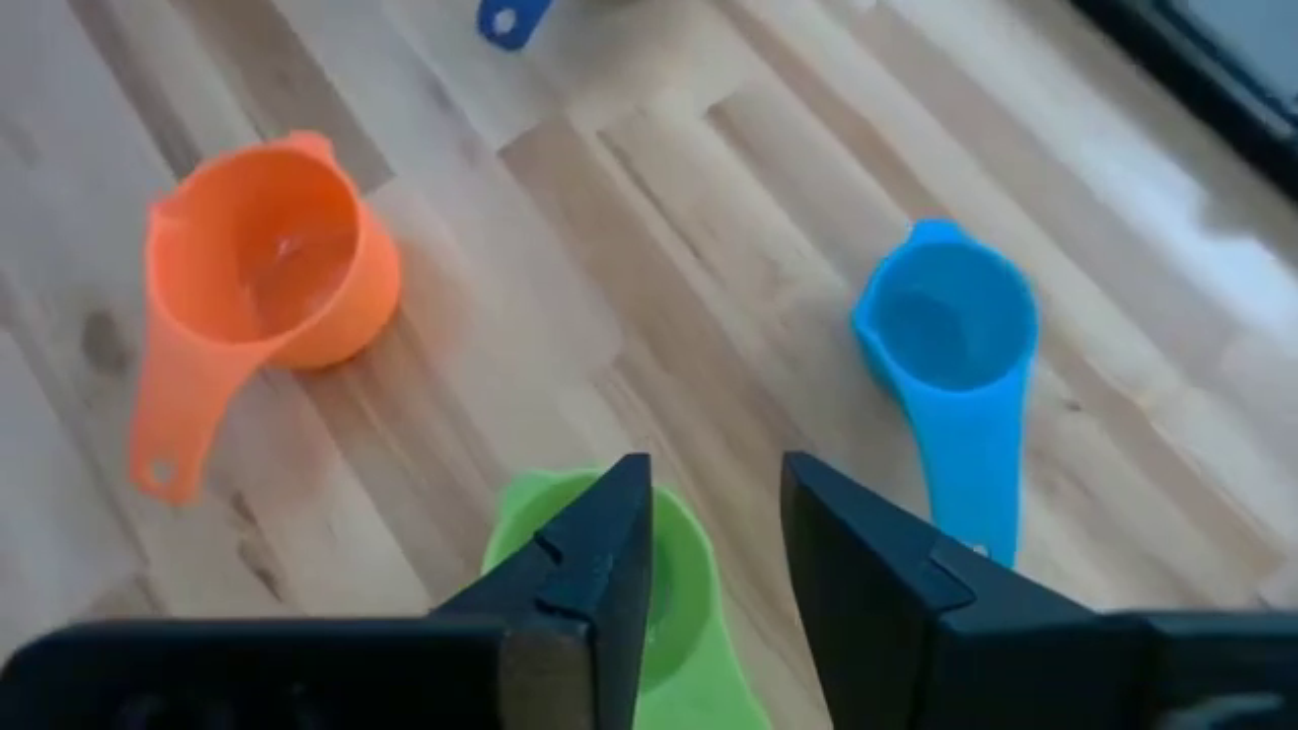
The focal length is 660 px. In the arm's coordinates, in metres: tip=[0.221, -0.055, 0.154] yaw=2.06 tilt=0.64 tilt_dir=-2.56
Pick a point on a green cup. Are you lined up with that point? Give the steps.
Green cup: pixel (670, 607)
Where the gripper would land if it went straight down: (717, 525)
Offset right in the image ≈ -0.017 m
Offset up in the image ≈ -0.030 m
Image right, in the arm's axes = (cos(yaw), sin(yaw)) = (cos(2.06), sin(2.06)) = (-0.470, 0.883)
Image up, in the arm's axes = (-sin(yaw), cos(yaw)) = (-0.883, -0.470)
Move = offset right × image right + offset up × image up = -0.017 × (-0.470, 0.883) + (-0.030) × (-0.883, -0.470) = (0.034, -0.001) m
Goal = tip + move = (0.221, -0.055) + (0.034, -0.001) = (0.255, -0.056) m
Length of the move = √(0.034² + (-0.001)²) = 0.034 m
Lined up (within 0.02 m)? 0.034 ≥ 0.02, so no
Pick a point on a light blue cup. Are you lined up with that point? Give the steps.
Light blue cup: pixel (948, 333)
Where the gripper would land if it went straight down: (717, 525)
Offset right in the image ≈ 0.096 m
Offset up in the image ≈ 0.077 m
Image right, in the arm's axes = (cos(yaw), sin(yaw)) = (cos(2.06), sin(2.06)) = (-0.470, 0.883)
Image up, in the arm's axes = (-sin(yaw), cos(yaw)) = (-0.883, -0.470)
Move = offset right × image right + offset up × image up = 0.096 × (-0.470, 0.883) + 0.077 × (-0.883, -0.470) = (-0.113, 0.049) m
Goal = tip + move = (0.221, -0.055) + (-0.113, 0.049) = (0.108, -0.006) m
Length of the move = √((-0.113)² + 0.049²) = 0.123 m
Lined up (within 0.02 m)? 0.123 ≥ 0.02, so no
